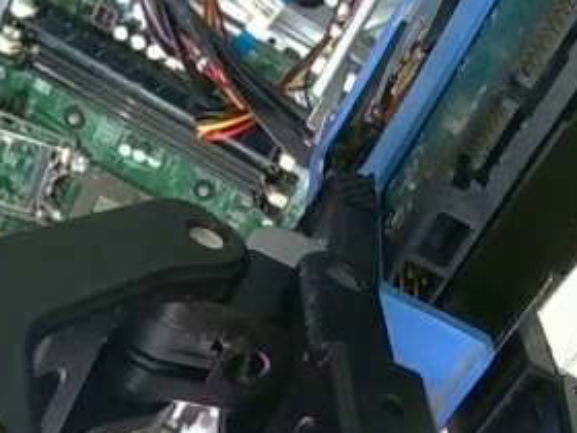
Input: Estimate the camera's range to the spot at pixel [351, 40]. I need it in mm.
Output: Around 277 mm.
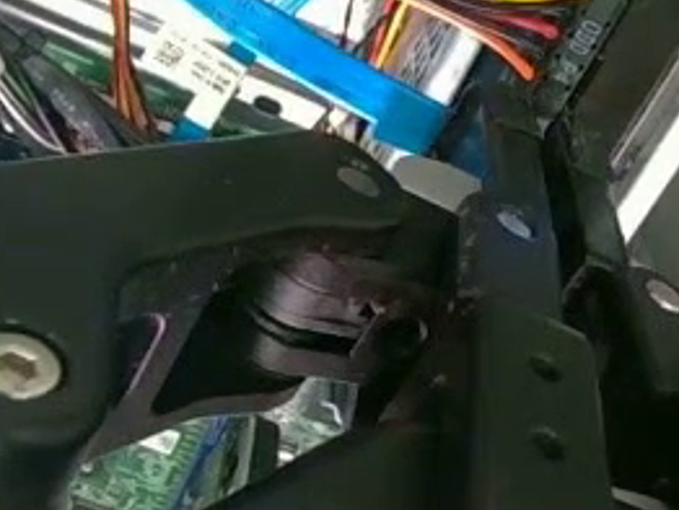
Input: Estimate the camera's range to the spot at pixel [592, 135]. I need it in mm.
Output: Around 165 mm.
